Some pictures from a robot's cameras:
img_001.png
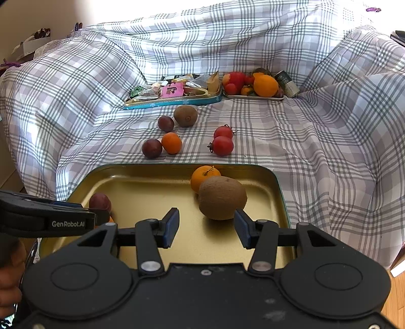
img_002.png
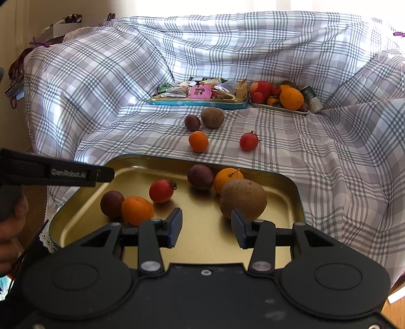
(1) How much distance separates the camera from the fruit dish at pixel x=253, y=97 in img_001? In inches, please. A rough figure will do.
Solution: 20in
